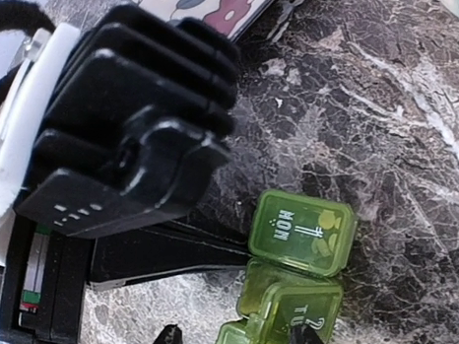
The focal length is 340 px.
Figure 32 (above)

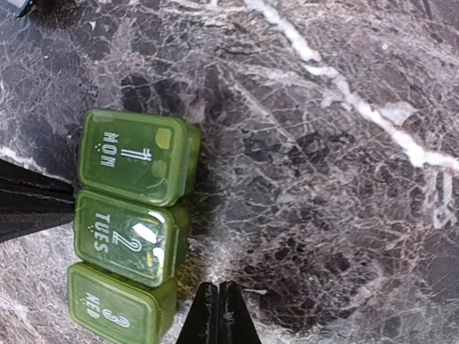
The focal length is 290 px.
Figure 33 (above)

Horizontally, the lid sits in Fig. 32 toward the right.
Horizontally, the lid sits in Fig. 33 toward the left.
